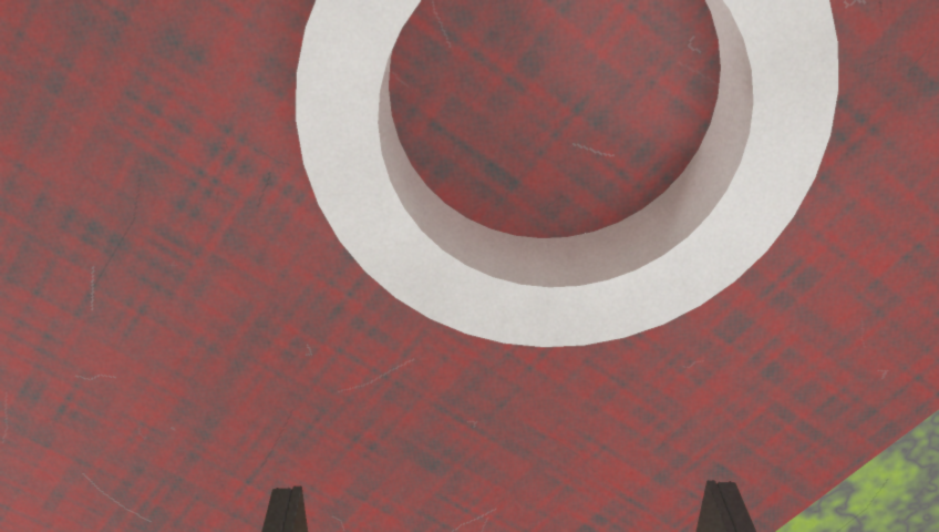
jaw alignment to the roll of tape @ [587, 269]:
right 23 mm, up 19 mm
point [650, 462] distance along gripper axis:
71 mm
in-plane offset from the tool axis to point [456, 518]:
left 9 mm, down 82 mm
jaw tips to the roll of tape @ [587, 269] forward along the gripper's pointing direction:
55 mm
point [217, 358] lateral side relative to the gripper:
left
left or right from the gripper to point [650, 462]:
right
